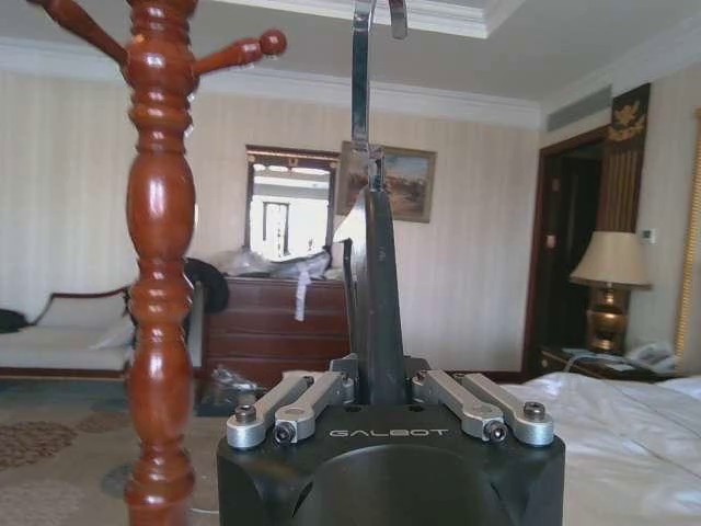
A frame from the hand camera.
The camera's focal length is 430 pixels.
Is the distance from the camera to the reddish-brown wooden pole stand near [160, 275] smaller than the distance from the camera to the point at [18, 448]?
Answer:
Yes.
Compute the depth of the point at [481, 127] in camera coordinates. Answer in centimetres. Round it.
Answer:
Around 379 centimetres.
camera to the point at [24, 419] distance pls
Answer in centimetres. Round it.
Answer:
Around 255 centimetres.
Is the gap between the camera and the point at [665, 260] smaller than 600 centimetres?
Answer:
Yes.
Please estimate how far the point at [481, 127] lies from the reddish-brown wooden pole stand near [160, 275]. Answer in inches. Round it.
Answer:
Around 148 inches.
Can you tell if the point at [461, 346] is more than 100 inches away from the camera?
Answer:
Yes.
